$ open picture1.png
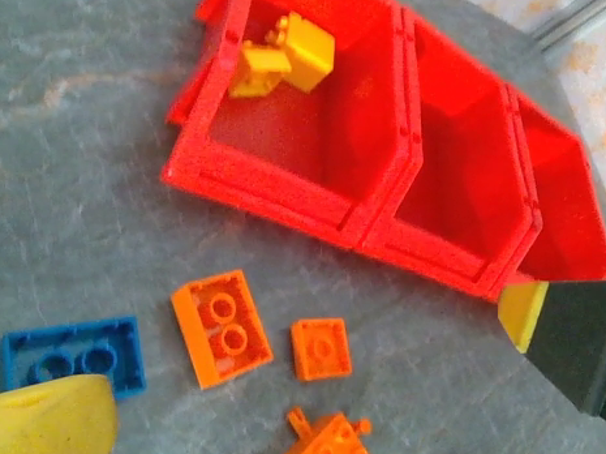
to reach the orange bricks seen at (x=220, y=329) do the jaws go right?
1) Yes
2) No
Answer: 2
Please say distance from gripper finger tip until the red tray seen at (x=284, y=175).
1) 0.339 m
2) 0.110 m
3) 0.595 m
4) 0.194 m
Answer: 4
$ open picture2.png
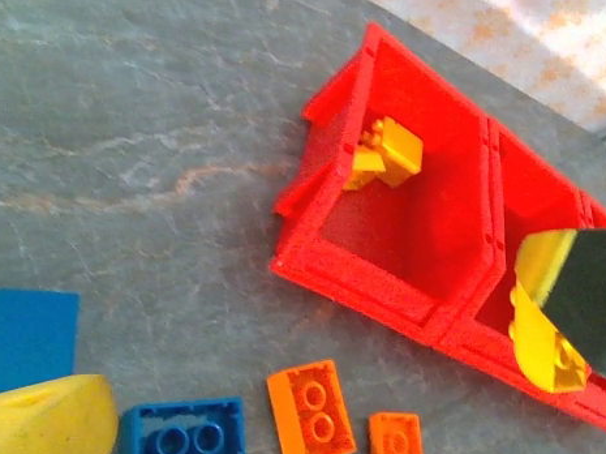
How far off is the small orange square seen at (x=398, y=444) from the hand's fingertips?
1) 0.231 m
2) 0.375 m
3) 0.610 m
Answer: 1
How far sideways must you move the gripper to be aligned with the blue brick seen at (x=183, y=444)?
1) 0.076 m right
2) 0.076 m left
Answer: 2
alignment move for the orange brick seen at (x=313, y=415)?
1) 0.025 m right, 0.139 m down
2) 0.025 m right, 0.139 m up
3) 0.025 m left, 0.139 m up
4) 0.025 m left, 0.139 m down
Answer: 4
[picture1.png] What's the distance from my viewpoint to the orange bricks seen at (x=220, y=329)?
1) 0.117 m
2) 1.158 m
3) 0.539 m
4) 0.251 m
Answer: 4
